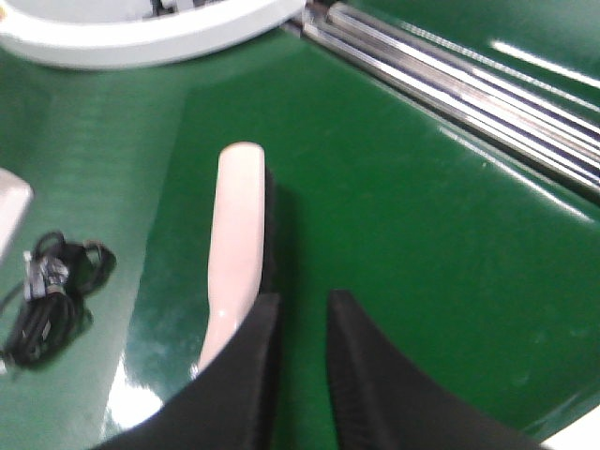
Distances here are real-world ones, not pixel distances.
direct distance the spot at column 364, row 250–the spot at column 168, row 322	16 cm
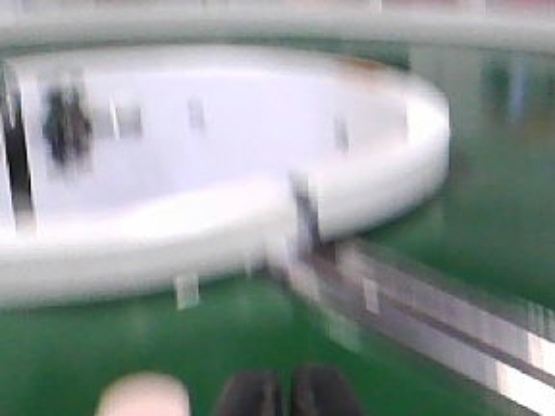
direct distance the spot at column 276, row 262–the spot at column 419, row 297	11 cm
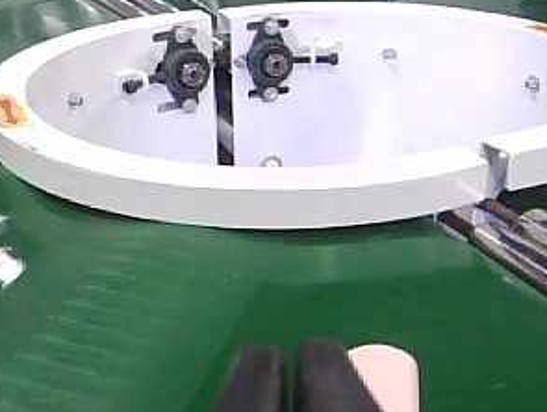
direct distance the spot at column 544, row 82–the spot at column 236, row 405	98 cm
